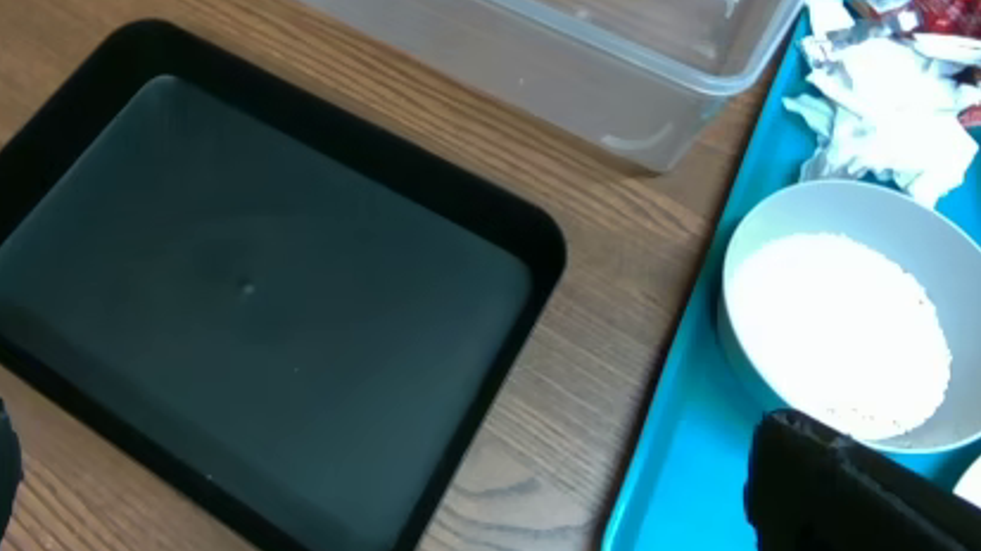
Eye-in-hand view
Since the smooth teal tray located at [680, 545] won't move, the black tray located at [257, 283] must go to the right in the image to meet it.
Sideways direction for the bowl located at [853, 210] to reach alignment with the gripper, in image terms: left.
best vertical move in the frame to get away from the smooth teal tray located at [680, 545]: up
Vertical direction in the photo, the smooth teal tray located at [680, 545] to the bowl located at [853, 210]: up.
